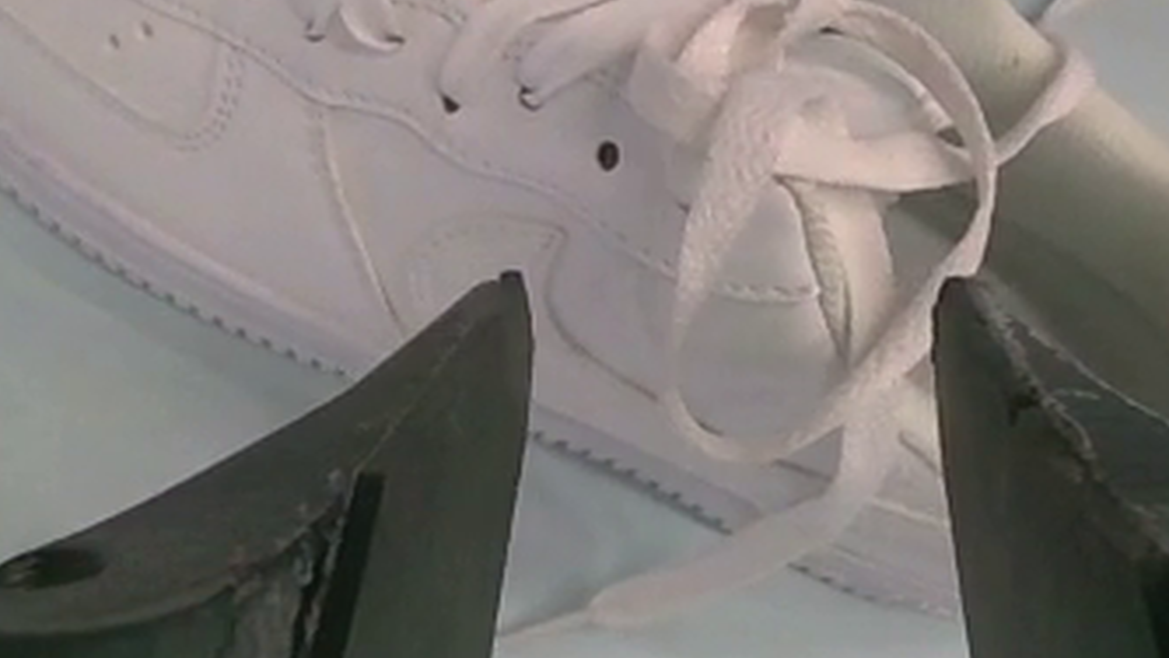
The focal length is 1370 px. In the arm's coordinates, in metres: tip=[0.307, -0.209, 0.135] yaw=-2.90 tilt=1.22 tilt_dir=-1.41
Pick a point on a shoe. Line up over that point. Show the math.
Shoe: at (330, 26)
Where the gripper would land: (666, 381)
Gap right in the picture ~ -0.048 m
Gap up in the picture ~ 0.050 m
Picture right, in the arm's axes = (cos(yaw), sin(yaw)) = (cos(-2.90), sin(-2.90)) = (-0.971, -0.239)
Picture up, in the arm's axes = (-sin(yaw), cos(yaw)) = (0.239, -0.971)
Move = gap right * picture right + gap up * picture up = -0.048 * (-0.971, -0.239) + 0.050 * (0.239, -0.971) = (0.059, -0.037) m
Target = tip + move = (0.307, -0.209) + (0.059, -0.037) = (0.366, -0.246) m
Distance to move = sqrt(0.059**2 + (-0.037)**2) = 0.070 m
Lined up before moving (within 0.02 m)? 0.070 >= 0.02, so no
